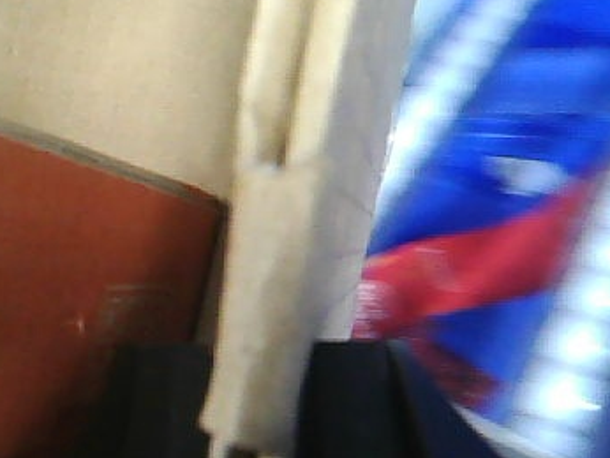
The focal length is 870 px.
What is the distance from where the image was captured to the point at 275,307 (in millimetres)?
92

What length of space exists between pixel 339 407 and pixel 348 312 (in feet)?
0.242

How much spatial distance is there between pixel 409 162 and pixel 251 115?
1.597ft

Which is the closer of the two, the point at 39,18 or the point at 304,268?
the point at 304,268

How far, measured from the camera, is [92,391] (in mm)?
125

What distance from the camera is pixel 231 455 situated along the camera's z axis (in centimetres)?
9.0

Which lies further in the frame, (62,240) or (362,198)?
(362,198)

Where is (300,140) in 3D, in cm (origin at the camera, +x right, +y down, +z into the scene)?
(0.0, -1.0, 9.3)

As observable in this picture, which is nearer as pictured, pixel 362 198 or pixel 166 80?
pixel 362 198

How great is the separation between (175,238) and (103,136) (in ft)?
0.413

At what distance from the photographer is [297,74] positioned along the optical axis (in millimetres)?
96

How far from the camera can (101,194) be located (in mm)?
127

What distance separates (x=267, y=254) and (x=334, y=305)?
0.128 ft

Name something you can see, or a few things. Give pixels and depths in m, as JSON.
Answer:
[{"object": "red-brown sheet", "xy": [27, 321], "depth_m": 0.113}]

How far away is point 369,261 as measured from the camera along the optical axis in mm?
515

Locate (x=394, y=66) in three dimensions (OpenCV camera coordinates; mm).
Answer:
(18, -33, 175)

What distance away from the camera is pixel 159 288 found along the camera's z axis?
14.7cm

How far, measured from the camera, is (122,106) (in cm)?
26.7
